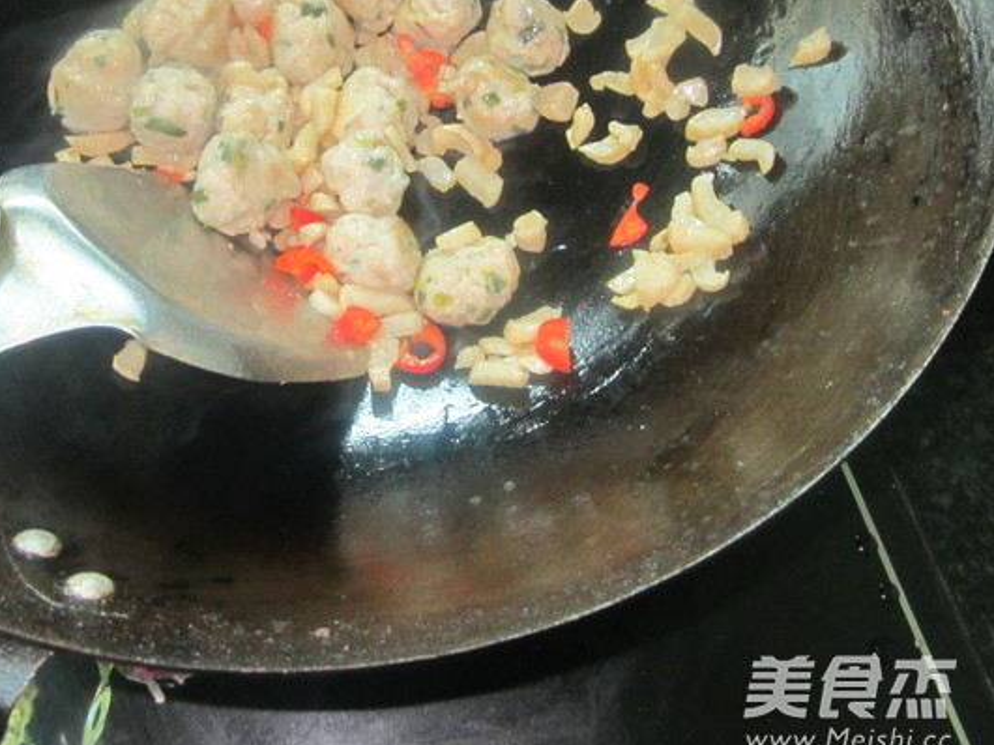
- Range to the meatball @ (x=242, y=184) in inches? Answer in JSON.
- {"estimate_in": 16.5}
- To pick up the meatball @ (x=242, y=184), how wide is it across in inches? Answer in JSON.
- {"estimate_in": 1.1}
